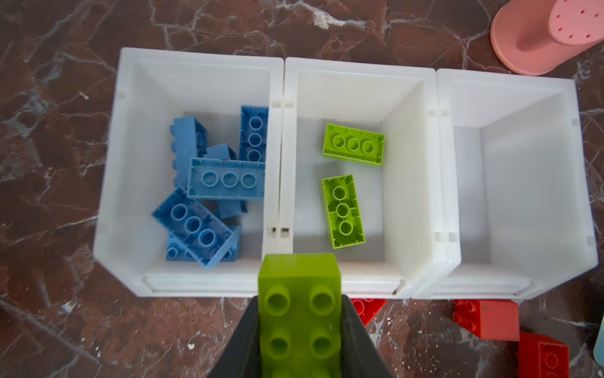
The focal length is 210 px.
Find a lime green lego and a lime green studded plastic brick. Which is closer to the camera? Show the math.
Lime green lego: pixel (299, 280), depth ≈ 7.4 cm
Lime green studded plastic brick: pixel (353, 145), depth ≈ 22.5 cm
Compare the depths: 7.4 < 22.5
Answer: lime green lego
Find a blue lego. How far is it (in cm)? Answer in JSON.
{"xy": [189, 145], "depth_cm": 19.5}
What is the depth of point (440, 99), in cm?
16.6
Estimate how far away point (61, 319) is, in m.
0.204
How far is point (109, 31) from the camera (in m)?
0.239
